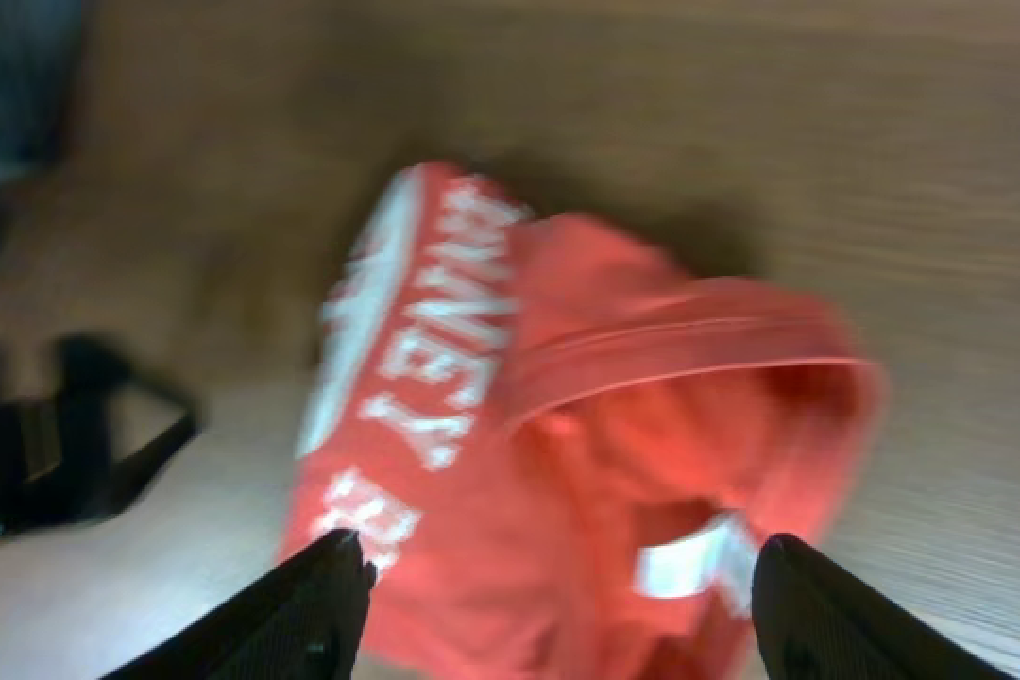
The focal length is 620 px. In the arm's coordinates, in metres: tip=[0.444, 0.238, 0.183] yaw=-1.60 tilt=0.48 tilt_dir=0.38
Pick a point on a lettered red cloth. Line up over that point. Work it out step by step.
Lettered red cloth: at (588, 416)
Spot straight below the gripper: (636, 434)
Offset right in the picture ≈ -0.017 m
Offset up in the picture ≈ 0.008 m
Picture right, in the arm's axes = (cos(yaw), sin(yaw)) = (cos(-1.60), sin(-1.60)) = (-0.029, -1.000)
Picture up, in the arm's axes = (-sin(yaw), cos(yaw)) = (1.000, -0.029)
Move = offset right * picture right + offset up * picture up = -0.017 * (-0.029, -1.000) + 0.008 * (1.000, -0.029) = (0.008, 0.017) m
New position = tip + move = (0.444, 0.238) + (0.008, 0.017) = (0.452, 0.255) m
Distance to move = sqrt(0.008^2 + 0.017^2) = 0.019 m
Already lined up (within 0.02 m)? 0.019 < 0.02, so yes
